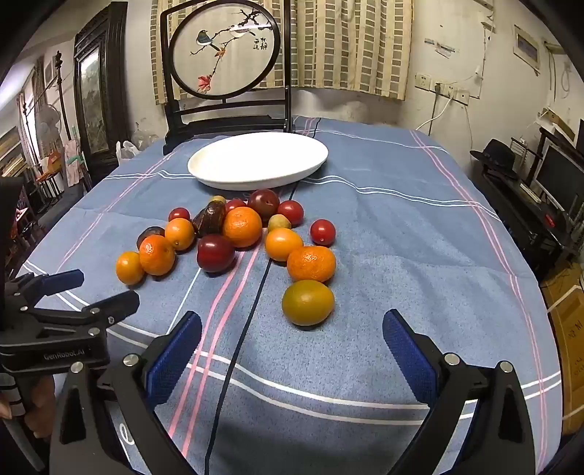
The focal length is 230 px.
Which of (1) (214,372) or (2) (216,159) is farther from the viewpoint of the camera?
(2) (216,159)

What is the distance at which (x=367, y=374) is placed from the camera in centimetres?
14.7

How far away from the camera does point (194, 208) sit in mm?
306

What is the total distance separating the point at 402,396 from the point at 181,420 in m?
0.167

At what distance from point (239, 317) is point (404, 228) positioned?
0.744ft

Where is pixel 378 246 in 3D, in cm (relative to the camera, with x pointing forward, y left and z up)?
(24.4, -9.7, 0.3)

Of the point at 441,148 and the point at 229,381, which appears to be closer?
the point at 229,381

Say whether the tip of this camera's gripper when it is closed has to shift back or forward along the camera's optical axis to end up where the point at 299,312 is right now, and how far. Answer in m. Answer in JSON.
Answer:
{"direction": "forward", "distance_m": 0.035}

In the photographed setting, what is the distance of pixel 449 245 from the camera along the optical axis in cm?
23.6

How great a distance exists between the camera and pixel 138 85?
99.1 cm

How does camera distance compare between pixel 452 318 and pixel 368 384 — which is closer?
pixel 368 384

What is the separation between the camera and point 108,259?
23.3cm

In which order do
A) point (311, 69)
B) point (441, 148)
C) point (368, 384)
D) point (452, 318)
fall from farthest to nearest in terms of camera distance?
point (311, 69), point (441, 148), point (452, 318), point (368, 384)

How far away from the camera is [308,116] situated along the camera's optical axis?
1.081m

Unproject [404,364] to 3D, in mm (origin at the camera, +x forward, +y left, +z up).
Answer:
(80, -48, -50)

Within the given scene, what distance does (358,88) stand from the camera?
2.602ft

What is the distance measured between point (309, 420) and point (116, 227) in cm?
37.0

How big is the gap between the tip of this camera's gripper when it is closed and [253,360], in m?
0.066

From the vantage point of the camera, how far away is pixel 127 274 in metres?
0.190

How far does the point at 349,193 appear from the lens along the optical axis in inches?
12.66

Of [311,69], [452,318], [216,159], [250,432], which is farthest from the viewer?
[311,69]

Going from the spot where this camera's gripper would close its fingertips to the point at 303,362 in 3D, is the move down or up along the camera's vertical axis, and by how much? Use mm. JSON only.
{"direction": "down", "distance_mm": 51}

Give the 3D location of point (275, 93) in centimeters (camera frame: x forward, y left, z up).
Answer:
(95.7, 9.0, 80.0)

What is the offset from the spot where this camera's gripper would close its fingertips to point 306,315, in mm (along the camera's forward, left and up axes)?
(35, -9, -14)

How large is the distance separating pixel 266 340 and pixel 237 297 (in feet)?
0.168

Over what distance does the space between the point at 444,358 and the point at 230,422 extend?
0.462 feet

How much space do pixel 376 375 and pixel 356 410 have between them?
0.108ft
